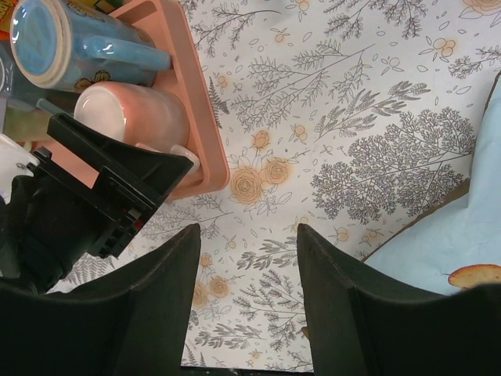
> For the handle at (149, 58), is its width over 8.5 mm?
Yes
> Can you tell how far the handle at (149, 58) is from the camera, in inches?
11.6 in
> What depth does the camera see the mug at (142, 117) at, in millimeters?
294 mm
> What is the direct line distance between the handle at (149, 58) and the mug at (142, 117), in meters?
0.057 m
